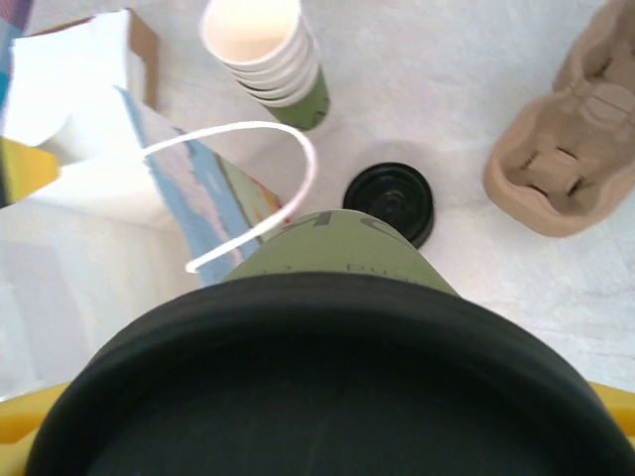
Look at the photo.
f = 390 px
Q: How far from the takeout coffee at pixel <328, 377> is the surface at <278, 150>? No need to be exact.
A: 0.46 m or so.
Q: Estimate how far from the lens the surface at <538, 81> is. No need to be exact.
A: Somewhere near 0.42 m.
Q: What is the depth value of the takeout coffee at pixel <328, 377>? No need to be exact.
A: Roughly 0.05 m.
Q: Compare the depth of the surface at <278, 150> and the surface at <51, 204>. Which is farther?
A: The surface at <278, 150> is further away.
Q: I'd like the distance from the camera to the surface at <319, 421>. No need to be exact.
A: Depth: 0.05 m.
